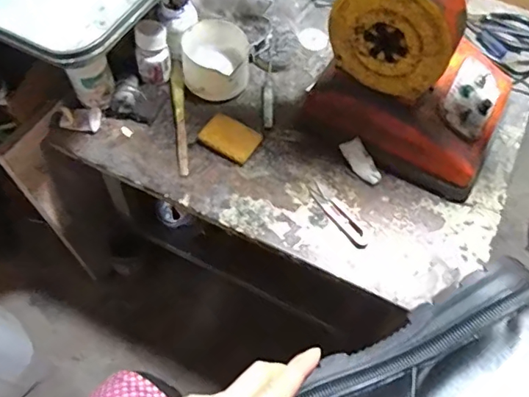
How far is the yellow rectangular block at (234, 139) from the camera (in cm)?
63.0
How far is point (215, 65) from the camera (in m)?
0.630
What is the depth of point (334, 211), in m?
0.590
